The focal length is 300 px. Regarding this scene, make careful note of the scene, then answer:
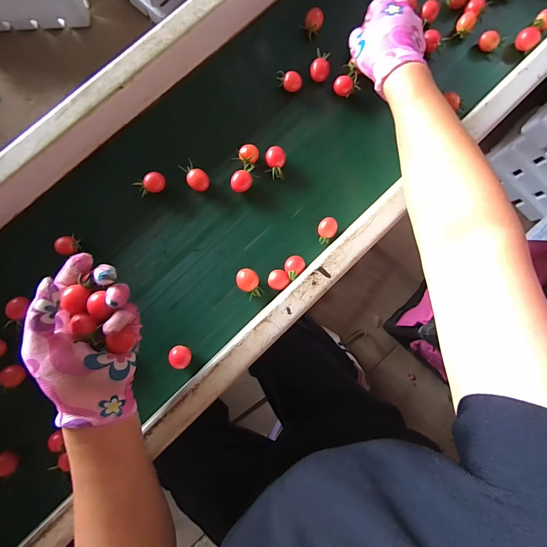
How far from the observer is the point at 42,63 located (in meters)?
0.971

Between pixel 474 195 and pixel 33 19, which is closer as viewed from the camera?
pixel 474 195

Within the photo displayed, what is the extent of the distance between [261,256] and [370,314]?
66.8cm

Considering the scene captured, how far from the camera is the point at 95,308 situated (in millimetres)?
278

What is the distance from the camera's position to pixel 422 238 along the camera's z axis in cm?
31.3

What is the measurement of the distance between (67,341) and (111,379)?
51 millimetres

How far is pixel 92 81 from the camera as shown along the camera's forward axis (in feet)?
1.165

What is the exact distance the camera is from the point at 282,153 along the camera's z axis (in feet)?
1.317

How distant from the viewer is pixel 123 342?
28.9cm

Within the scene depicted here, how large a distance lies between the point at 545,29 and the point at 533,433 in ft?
1.880

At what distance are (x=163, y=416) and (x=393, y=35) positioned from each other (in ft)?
1.615

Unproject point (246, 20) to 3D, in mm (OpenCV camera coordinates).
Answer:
(-37, -342, 410)

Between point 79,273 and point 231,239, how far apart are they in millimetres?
180

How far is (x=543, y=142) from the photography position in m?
0.787

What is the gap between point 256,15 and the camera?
41.6 centimetres

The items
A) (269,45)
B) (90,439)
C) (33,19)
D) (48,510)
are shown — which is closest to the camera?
(90,439)

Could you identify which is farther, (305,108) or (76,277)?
(305,108)

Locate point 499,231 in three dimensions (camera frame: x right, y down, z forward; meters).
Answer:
(0.189, -0.035, 0.254)

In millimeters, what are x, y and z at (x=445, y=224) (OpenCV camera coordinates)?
(165, -47, 292)

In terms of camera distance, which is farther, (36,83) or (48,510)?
(36,83)

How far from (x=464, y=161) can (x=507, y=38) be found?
1.123 ft

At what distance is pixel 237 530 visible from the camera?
0.936 feet

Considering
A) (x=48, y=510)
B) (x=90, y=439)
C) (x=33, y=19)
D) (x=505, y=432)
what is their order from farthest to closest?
(x=33, y=19)
(x=48, y=510)
(x=90, y=439)
(x=505, y=432)
